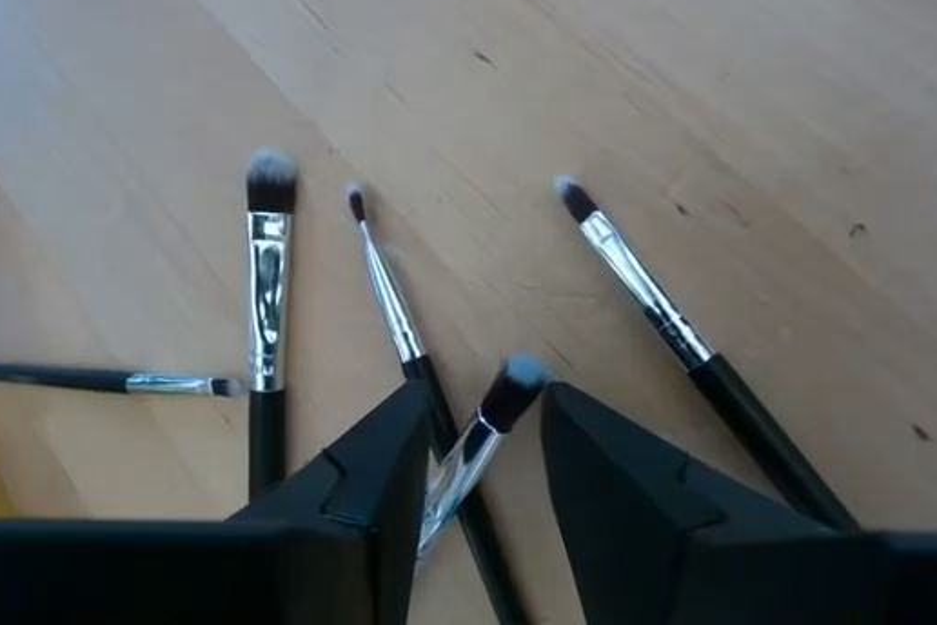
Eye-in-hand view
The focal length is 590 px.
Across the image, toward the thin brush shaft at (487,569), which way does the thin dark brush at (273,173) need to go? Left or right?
right

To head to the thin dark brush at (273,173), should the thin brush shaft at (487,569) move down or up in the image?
up

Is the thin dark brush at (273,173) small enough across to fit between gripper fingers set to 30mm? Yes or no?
yes

